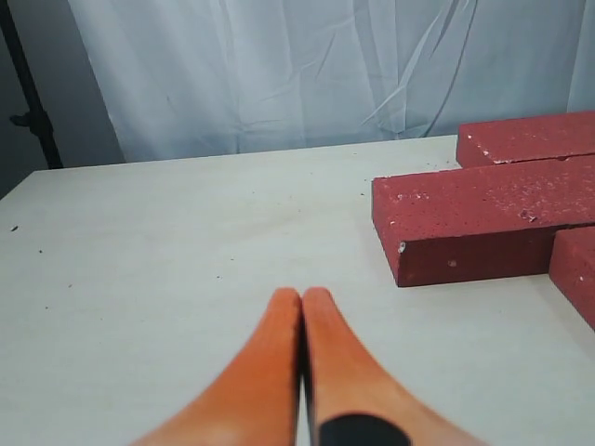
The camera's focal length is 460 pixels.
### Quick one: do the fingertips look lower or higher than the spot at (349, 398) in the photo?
higher

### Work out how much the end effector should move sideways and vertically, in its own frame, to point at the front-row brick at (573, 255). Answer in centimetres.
right 21.4 centimetres, then down 9.3 centimetres

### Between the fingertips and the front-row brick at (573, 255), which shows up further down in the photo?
the fingertips

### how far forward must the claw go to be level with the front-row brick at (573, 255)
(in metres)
about 0.222 metres

